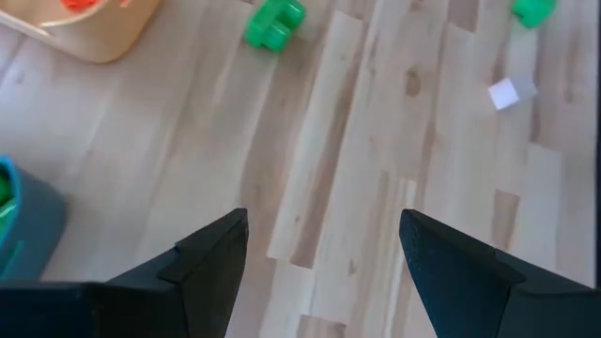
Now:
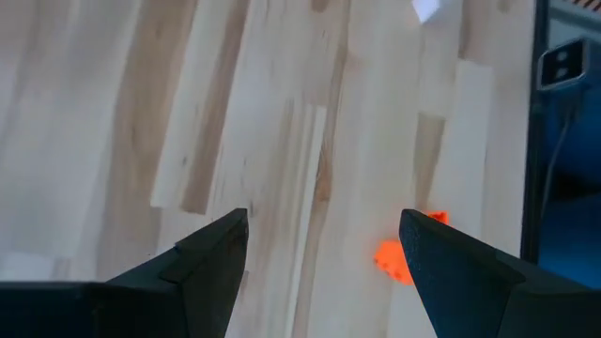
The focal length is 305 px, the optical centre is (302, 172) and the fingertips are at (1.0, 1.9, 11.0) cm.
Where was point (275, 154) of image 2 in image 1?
[372, 219]
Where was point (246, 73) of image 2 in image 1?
[351, 147]
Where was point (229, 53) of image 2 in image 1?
[337, 129]
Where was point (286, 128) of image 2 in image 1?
[382, 196]
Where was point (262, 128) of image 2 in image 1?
[362, 195]
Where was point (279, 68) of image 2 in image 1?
[378, 143]
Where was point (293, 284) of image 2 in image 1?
out of view
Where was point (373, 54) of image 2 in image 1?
[456, 135]
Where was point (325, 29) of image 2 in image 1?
[416, 111]
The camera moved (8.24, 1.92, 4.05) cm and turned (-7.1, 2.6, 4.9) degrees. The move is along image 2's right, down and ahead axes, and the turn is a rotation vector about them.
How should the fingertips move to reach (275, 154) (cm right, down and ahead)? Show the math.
Match in image 1: (372, 219)
Lens distortion: small
Corrected for the turn = (372, 219) rotated by (7.1, -2.6, -4.9) degrees = (359, 175)
Parallax in x = 359 - 275 = 84 px
Pixels from centre = 359 - 302 = 57 px
Depth = (focal length * move right - pixels from centre * move ahead) / parallax = (305 * 8.24 - 57 * 4.05) / 84 = (2513.2 - 230.85) / 84 = 2282.35 / 84 = 27.2 cm
Right of the camera = (x - centre x) * depth / focal length = (275 - 302) * 27.2 / 305 = -2.4 cm
Down from the camera = (y - centre y) * depth / focal length = (154 - 172) * 27.2 / 305 = -1.6 cm
Offset = (right, down, depth) - fingertips = (-2.4, -1.6, 27.2) - (1.0, 1.9, 11.0) = (-3.4, -3.5, 16.2) cm
Would closing now pinch that exact spot? no
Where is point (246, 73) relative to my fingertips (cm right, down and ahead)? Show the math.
Match in image 1: (351, 147)
Lens distortion: small
Corrected for the turn = (351, 147) rotated by (7.1, -2.6, -4.9) degrees = (334, 105)
Parallax in x = 334 - 246 = 88 px
Pixels from centre = 334 - 302 = 32 px
Depth = (focal length * move right - pixels from centre * move ahead) / parallax = (305 * 8.24 - 32 * 4.05) / 88 = (2513.2 - 129.6) / 88 = 2383.6 / 88 = 27.1 cm
Right of the camera = (x - centre x) * depth / focal length = (246 - 302) * 27.1 / 305 = -5.0 cm
Down from the camera = (y - centre y) * depth / focal length = (73 - 172) * 27.1 / 305 = -8.8 cm
Offset = (right, down, depth) - fingertips = (-5.0, -8.8, 27.1) - (1.0, 1.9, 11.0) = (-6.0, -10.7, 16.1) cm
Would closing now pinch that exact spot? no
